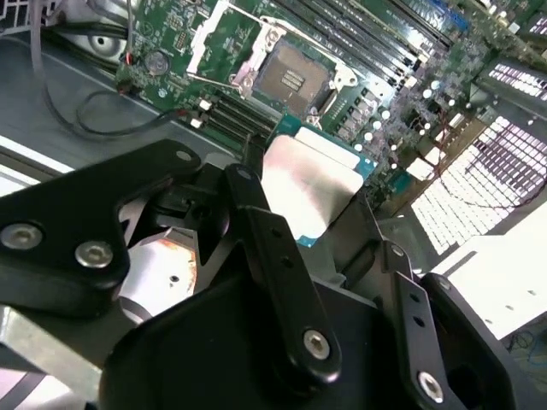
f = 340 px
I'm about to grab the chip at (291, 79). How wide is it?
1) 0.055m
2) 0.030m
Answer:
1) 0.055m
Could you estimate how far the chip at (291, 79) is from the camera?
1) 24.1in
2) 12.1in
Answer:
2) 12.1in
